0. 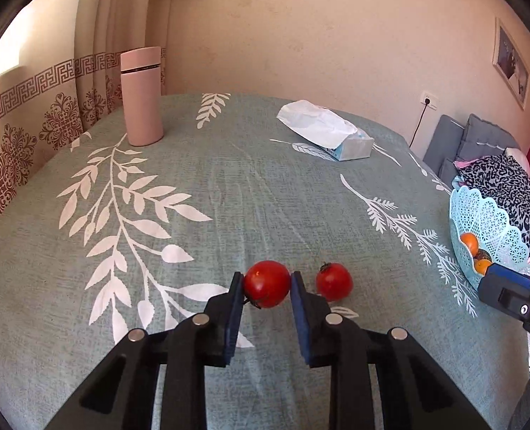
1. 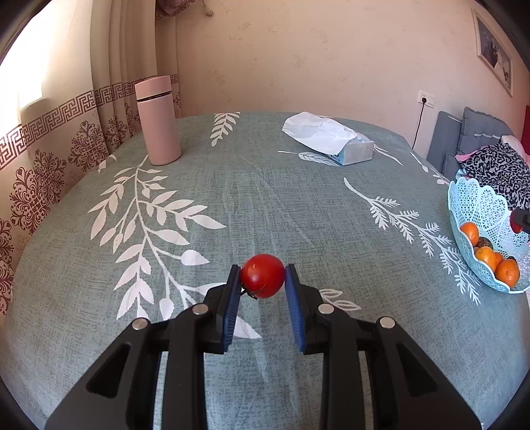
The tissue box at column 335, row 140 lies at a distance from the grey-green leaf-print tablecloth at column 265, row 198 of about 16 centimeters.
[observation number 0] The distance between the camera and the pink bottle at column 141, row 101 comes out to 26 centimeters.
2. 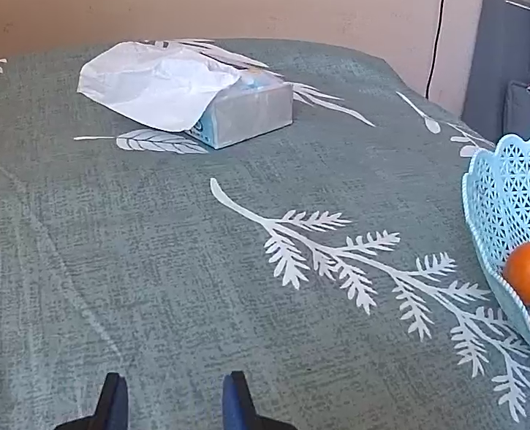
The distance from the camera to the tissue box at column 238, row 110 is 35 centimeters.
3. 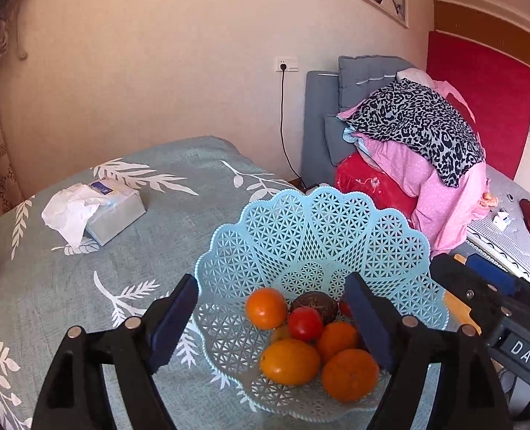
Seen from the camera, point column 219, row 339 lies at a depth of 15 centimeters.
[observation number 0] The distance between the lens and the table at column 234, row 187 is 25 centimeters.
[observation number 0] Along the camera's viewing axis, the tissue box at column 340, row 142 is 30 centimeters out.
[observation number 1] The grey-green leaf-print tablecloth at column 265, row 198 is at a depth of 26 centimeters.
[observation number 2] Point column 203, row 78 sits 33 centimeters from the camera.
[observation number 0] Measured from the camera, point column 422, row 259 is 20 centimeters away.
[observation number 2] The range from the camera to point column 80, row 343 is 19 centimeters.
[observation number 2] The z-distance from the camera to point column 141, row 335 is 20 centimeters.
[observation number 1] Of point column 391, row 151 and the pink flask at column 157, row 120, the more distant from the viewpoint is point column 391, row 151.
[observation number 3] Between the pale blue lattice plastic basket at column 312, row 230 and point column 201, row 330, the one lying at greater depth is the pale blue lattice plastic basket at column 312, row 230.
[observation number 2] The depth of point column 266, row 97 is 36 centimeters.
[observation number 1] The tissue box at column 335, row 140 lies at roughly 30 centimeters from the camera.
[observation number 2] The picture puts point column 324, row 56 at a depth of 55 centimeters.
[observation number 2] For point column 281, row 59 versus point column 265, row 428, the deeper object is point column 281, row 59.
